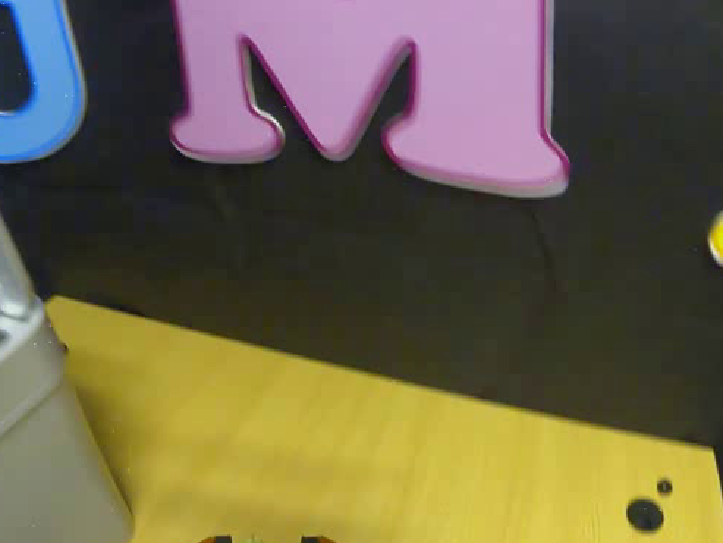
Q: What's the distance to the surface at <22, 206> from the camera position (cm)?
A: 53.3 cm
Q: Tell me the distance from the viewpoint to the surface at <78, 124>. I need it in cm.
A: 44.5 cm
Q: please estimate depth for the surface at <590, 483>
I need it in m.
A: 0.459 m
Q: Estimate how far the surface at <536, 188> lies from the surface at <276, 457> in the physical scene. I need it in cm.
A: 38.4 cm
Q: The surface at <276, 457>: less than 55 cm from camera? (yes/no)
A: yes
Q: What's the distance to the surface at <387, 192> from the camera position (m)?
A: 0.444 m
